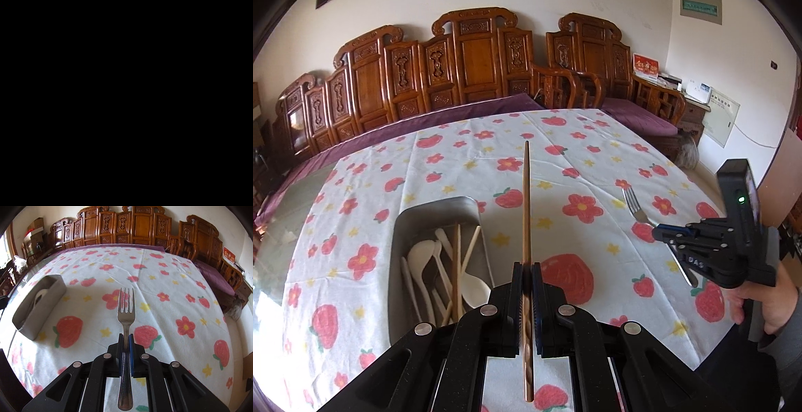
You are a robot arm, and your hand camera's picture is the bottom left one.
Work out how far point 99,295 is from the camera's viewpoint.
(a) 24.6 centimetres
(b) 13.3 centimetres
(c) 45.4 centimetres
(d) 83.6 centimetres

a

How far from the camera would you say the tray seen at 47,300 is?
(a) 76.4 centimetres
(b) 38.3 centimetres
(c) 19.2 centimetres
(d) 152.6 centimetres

c

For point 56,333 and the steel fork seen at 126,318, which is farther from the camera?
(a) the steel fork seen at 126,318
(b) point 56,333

b

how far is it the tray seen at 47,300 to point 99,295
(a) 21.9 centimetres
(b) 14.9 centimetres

b

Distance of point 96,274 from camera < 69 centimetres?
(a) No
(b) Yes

b

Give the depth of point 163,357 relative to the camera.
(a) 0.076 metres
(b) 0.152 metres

b

